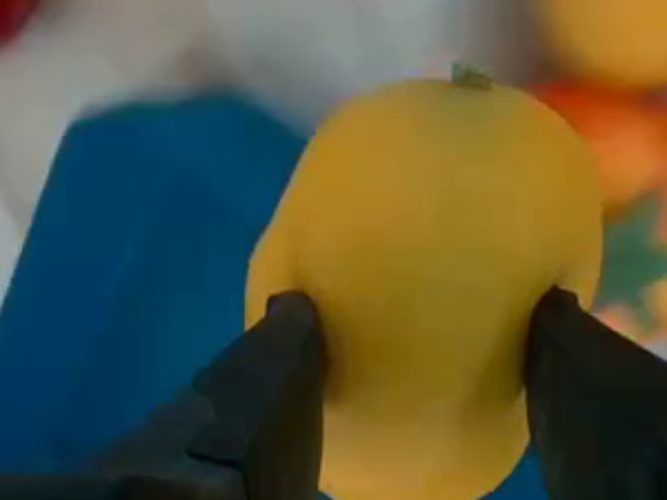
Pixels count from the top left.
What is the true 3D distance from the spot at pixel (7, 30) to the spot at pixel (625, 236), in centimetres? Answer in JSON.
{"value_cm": 20.7}
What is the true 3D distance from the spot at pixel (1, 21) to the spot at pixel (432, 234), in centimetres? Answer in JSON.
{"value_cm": 20.1}
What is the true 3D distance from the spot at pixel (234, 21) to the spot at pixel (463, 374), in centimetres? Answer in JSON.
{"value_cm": 18.3}
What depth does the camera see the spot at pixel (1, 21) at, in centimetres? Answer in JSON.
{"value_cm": 23.7}
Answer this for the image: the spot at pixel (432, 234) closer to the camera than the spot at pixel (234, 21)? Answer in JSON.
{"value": true}
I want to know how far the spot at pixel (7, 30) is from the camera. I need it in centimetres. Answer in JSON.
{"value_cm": 24.2}
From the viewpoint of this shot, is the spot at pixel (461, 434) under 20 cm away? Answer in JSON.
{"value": true}
